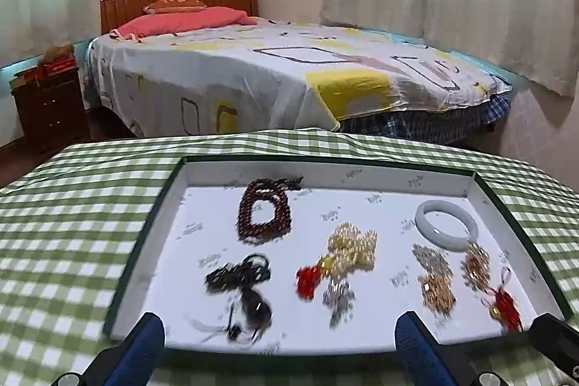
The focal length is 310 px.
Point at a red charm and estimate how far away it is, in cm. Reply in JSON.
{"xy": [310, 277], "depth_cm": 22.1}
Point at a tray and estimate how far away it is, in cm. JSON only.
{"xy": [188, 236], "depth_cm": 26.2}
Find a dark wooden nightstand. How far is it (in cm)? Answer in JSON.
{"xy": [50, 105], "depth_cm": 140.1}
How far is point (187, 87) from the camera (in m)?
0.712
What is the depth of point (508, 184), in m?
0.360
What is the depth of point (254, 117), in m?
0.575
